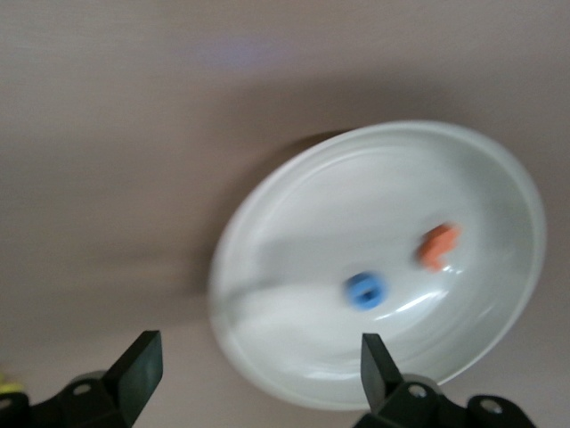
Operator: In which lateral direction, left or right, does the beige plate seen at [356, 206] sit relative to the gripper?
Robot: right
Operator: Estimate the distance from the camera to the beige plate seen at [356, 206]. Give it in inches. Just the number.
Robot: 8.1
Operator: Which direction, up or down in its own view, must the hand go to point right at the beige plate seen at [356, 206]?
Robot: up
